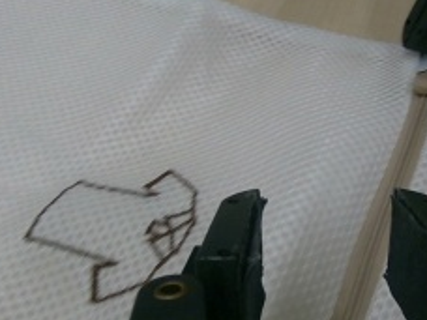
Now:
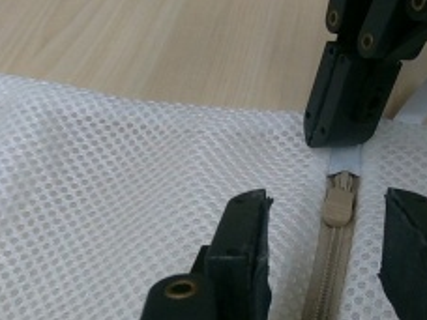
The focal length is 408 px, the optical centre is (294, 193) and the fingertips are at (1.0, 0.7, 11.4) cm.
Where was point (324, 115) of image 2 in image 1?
[423, 20]
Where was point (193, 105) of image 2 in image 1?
[316, 28]
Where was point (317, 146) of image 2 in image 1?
[411, 48]
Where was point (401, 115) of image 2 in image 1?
out of view
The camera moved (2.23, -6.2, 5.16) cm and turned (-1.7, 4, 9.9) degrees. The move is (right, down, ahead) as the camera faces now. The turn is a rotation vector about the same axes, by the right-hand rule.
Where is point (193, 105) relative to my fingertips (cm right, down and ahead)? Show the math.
In image 1: (316, 28)
Lens distortion: small
Without the rotation = (316, 28) rotated by (1.7, -4, -9.9) degrees = (258, 15)
Parallax in y = 15 - 105 = -90 px
Pixels from centre = 15 - 193 = -178 px
Depth = (focal length · move down - pixels from centre · move ahead) / parallax = (408 · (-6.2) - (-178) · 5.16) / (-90) = (-2529.6 - (-918.48)) / (-90) = -1611.12 / (-90) = 17.9 cm
Right of the camera = (x - centre x) · depth / focal length = (193 - 294) · 17.9 / 408 = -4.4 cm
Down from the camera = (y - centre y) · depth / focal length = (105 - 193) · 17.9 / 408 = -3.9 cm
Offset = (right, down, depth) - fingertips = (-4.4, -3.9, 17.9) - (1.0, 0.7, 11.4) = (-5.4, -4.6, 6.5) cm
Between the fingers? no
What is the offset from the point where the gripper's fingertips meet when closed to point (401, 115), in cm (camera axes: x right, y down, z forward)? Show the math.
In image 1: out of view, so can't triangulate
Estimated depth ≈ 16.8 cm
Right of the camera = (x - centre x) · depth / focal length = (401 - 294) · 16.8 / 408 = 4.4 cm
Down from the camera = (y - centre y) · depth / focal length = (115 - 193) · 16.8 / 408 = -3.2 cm
Offset = (right, down, depth) - fingertips = (4.4, -3.2, 16.8) - (1.0, 0.7, 11.4) = (3.4, -3.9, 5.4) cm
Between the fingers? no
